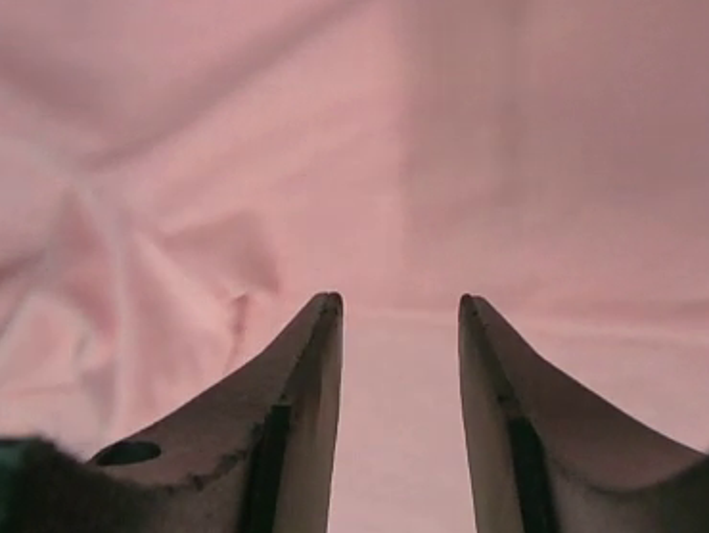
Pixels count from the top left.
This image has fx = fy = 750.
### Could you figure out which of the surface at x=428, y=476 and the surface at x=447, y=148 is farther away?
the surface at x=428, y=476

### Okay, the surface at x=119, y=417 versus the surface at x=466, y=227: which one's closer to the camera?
the surface at x=466, y=227

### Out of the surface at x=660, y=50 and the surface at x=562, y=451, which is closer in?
the surface at x=562, y=451

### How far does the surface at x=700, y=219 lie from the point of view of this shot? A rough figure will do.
around 16cm

